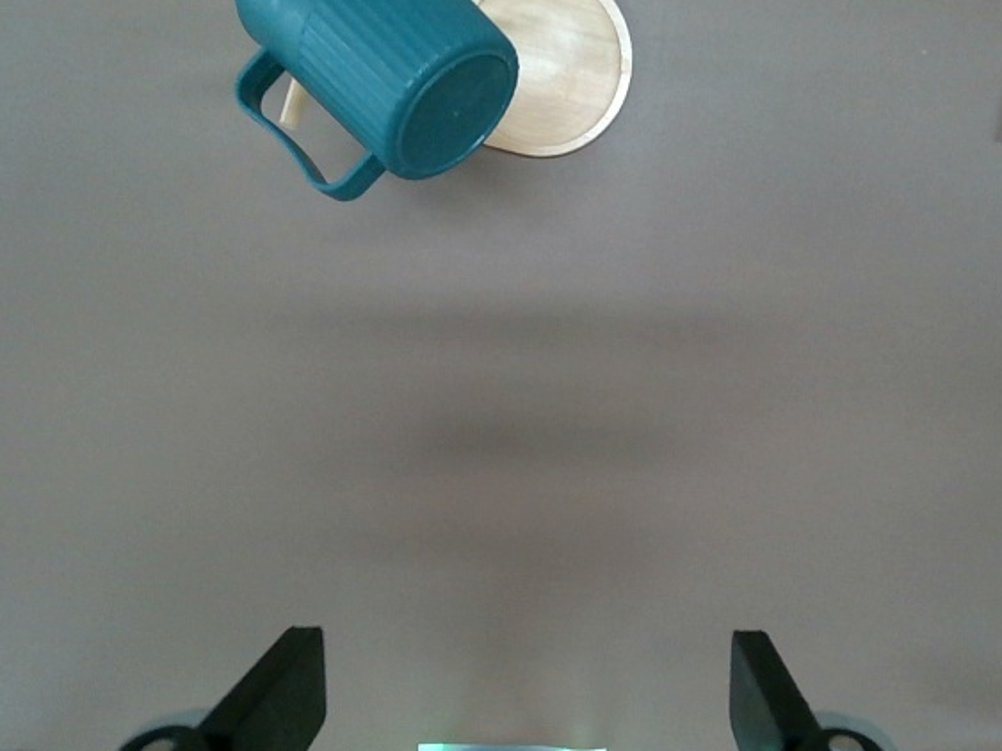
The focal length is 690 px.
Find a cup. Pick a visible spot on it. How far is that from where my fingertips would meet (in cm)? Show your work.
Where the fingertips would meet: pixel (531, 643), depth: about 16.4 cm
Cup: pixel (369, 27), depth: about 26.8 cm
Forward = object depth - fingertip depth = 26.8 - 16.4 = 10.4 cm
Right of the fingertips: about -7.0 cm
Down from the fingertips: about -20.1 cm
Total distance = sqrt(forward^2 + right^2 + down^2) = sqrt(10.4^2 + (-7.0)^2 + (-20.1)^2) = 23.7 cm
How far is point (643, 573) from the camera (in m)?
0.65
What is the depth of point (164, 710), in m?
0.68
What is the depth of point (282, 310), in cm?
56.8
